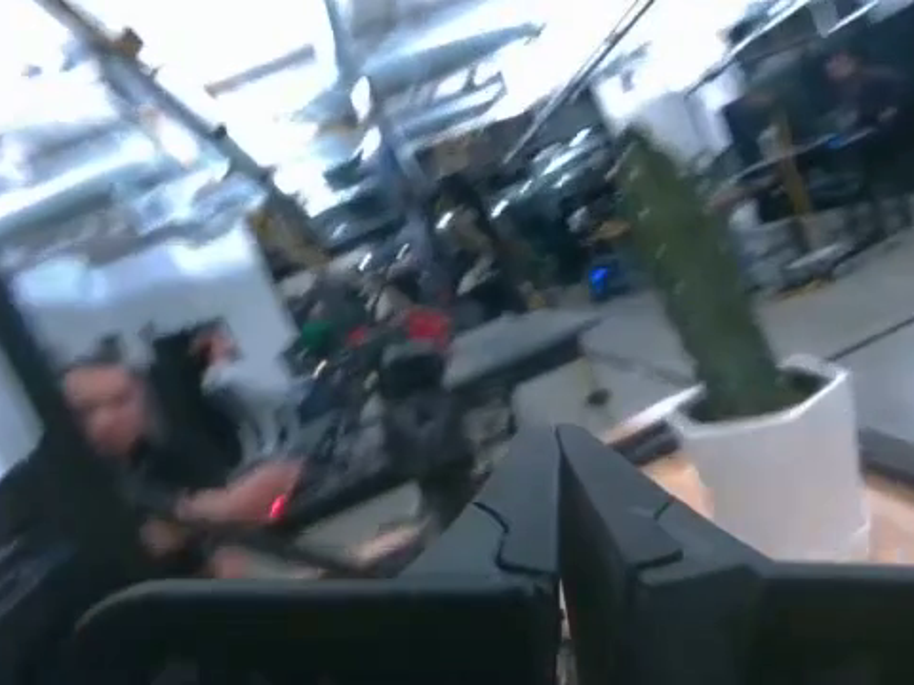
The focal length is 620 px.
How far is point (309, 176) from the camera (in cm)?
458.3
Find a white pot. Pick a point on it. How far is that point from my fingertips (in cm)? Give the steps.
Where the fingertips would meet: at (555, 451), depth ~ 10.9 cm
White pot: at (777, 459), depth ~ 44.5 cm
Ahead = object depth - fingertip depth = 44.5 - 10.9 = 33.6 cm
Right of the fingertips ~ 19.4 cm
Down from the fingertips ~ 6.4 cm
Total distance = sqrt(ahead**2 + right**2 + down**2) = sqrt(33.6**2 + 19.4**2 + 6.4**2) = 39.3 cm
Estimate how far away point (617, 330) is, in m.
5.425
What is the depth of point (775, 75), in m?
4.862
